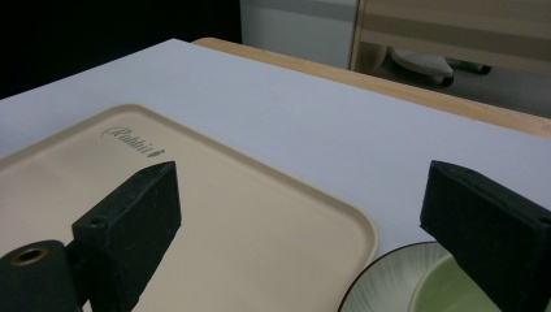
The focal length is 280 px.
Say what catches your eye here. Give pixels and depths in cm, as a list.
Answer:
- pale green cup (446, 293): 15.1 cm
- plate (382, 284): 18.3 cm

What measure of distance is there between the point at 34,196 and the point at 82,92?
23.2 cm

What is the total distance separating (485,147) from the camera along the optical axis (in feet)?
1.04

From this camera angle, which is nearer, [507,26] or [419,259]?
[419,259]

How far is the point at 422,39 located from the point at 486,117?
1.01 metres

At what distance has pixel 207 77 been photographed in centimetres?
48.1

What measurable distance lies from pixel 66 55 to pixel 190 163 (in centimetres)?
91.6

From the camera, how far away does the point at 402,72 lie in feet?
5.67

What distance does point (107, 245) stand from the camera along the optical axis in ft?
0.19

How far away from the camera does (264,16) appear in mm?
1484

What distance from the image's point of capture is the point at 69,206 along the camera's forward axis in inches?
10.47

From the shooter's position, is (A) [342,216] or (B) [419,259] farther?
(A) [342,216]

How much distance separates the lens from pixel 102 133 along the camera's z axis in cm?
35.8

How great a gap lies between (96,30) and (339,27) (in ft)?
3.36

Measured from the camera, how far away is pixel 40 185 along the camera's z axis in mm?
288

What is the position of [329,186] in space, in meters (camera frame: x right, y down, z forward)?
(0.053, 0.030, 0.278)

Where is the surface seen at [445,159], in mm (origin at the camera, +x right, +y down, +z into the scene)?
(184, 4, 304)

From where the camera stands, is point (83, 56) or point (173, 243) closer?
point (173, 243)
